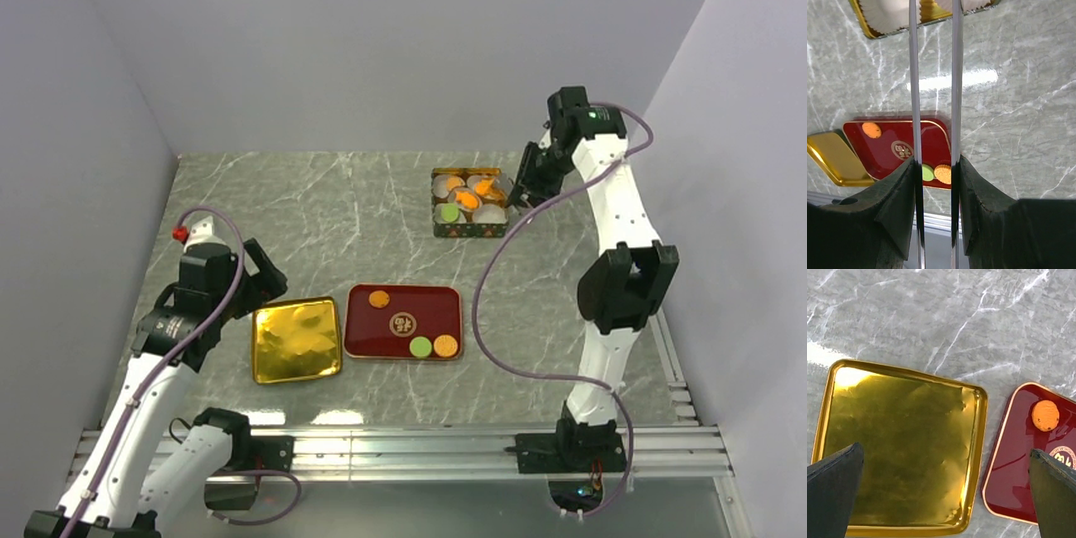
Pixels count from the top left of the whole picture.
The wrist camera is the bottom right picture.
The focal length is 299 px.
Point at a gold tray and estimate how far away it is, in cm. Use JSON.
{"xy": [904, 447], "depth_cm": 32.7}
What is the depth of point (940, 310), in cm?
33.7
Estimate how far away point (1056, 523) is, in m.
0.11
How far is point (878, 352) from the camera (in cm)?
31.3
